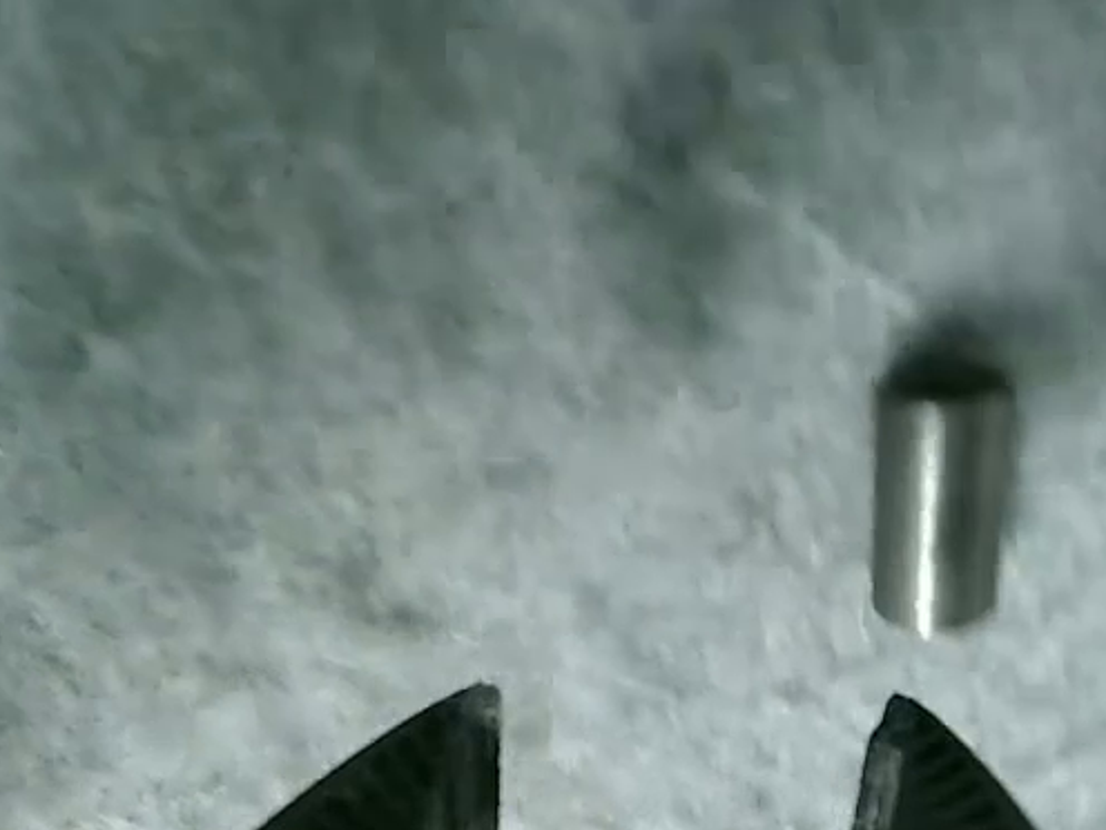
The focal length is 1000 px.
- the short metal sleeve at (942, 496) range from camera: 5.3 inches
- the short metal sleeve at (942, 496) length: 1.5 inches
